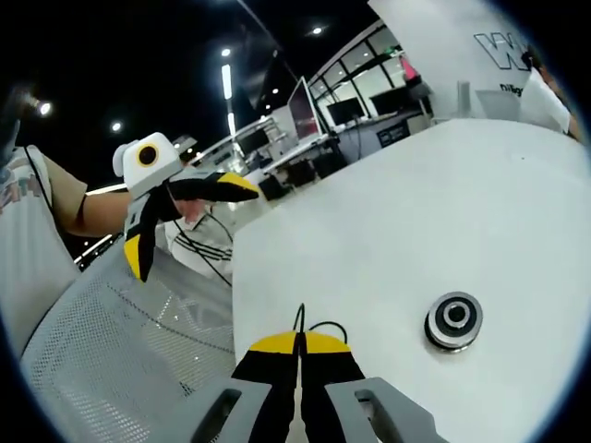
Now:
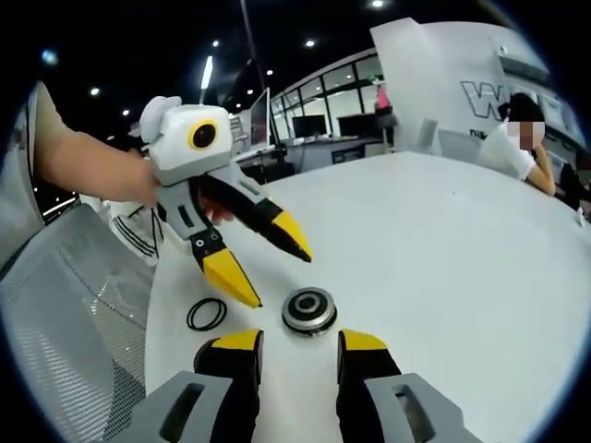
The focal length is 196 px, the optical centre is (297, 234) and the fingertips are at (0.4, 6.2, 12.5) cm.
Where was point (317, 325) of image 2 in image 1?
[464, 342]
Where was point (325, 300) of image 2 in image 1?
[475, 311]
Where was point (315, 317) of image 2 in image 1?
[464, 333]
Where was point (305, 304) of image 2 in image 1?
[454, 314]
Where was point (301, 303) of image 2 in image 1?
[450, 313]
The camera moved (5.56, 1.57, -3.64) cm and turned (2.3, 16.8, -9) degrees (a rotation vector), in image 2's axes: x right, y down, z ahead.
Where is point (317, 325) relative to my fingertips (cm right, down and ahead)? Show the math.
In image 1: (464, 342)
Lens distortion: too large to triangulate
Depth by eye ≈ 13.3 cm
Right of the camera ≈ 1.4 cm
Down from the camera ≈ 6.7 cm
Offset = (right, down, depth) - fingertips = (1.4, 6.7, 13.3) - (0.4, 6.2, 12.5) = (1.0, 0.5, 0.8) cm
Between the fingers? maybe
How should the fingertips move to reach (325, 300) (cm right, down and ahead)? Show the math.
In image 1: (475, 311)
Lens distortion: too large to triangulate
Depth by eye ≈ 14.8 cm
Right of the camera ≈ 2.2 cm
Down from the camera ≈ 5.3 cm
Offset = (right, down, depth) - fingertips = (2.2, 5.3, 14.8) - (0.4, 6.2, 12.5) = (1.8, -0.9, 2.3) cm
Between the fingers? no
